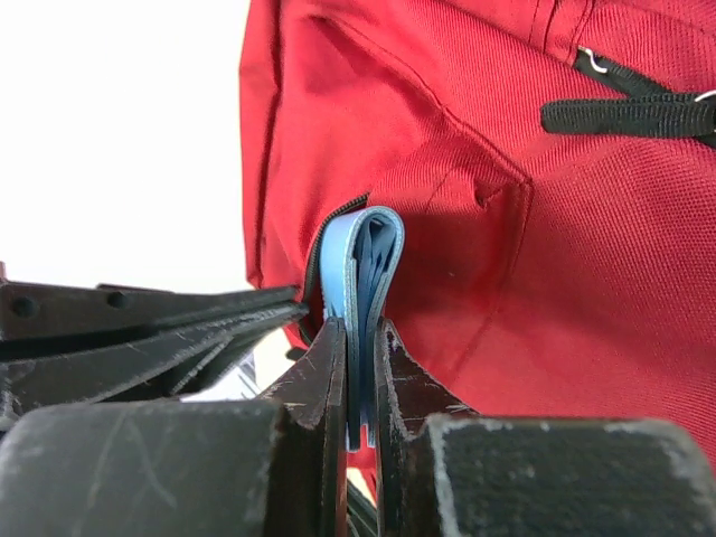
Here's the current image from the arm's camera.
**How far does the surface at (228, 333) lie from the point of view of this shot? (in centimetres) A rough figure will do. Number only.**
20

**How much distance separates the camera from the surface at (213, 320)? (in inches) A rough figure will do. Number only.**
8

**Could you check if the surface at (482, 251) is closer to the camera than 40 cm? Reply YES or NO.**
YES.

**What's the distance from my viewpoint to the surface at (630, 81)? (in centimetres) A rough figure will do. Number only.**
14

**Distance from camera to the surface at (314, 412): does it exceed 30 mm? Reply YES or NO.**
YES.

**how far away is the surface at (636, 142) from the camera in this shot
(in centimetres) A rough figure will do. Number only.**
14

